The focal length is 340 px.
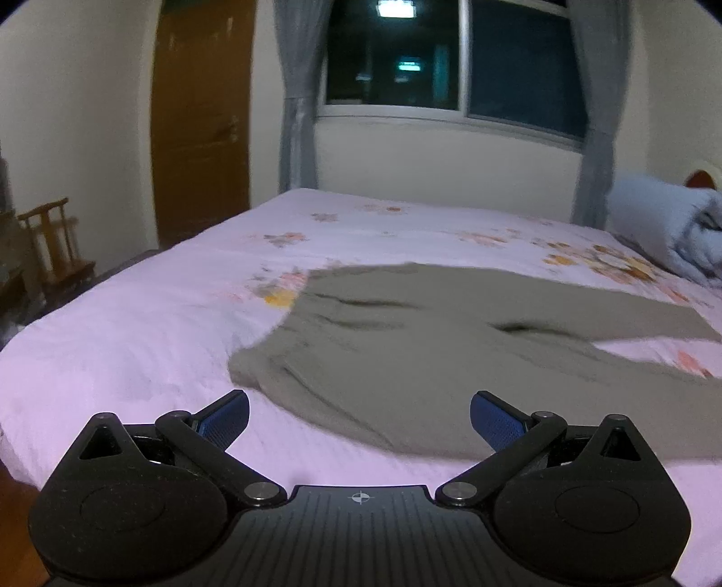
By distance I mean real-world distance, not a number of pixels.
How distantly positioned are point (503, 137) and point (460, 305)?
1.587 metres

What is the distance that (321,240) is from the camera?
75.9cm

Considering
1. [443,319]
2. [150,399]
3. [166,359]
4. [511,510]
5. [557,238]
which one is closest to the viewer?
[511,510]

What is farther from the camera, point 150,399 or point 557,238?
point 557,238

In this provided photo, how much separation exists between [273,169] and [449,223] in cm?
126.0

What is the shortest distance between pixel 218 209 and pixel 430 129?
1368 mm

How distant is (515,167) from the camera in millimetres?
1589

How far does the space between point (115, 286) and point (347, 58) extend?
180.0 cm

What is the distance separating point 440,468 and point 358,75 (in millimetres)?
1983

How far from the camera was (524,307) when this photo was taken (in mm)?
433

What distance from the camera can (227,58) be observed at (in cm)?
149.0

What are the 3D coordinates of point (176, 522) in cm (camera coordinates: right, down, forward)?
(-3.3, 3.7, 4.5)

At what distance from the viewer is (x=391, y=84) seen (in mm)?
1563

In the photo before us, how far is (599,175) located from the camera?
1402mm

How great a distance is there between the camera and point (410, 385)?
0.972ft

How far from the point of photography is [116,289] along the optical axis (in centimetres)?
45.3

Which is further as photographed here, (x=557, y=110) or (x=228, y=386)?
(x=557, y=110)

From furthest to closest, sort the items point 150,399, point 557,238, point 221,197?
point 221,197
point 557,238
point 150,399

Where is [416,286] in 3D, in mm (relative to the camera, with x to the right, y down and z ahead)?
(81, -41, 494)

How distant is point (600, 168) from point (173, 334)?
2.027 meters

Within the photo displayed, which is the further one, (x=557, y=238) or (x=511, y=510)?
(x=557, y=238)

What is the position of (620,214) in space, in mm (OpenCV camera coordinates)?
(1052, -402, 1024)

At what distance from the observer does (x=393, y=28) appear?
140.1cm
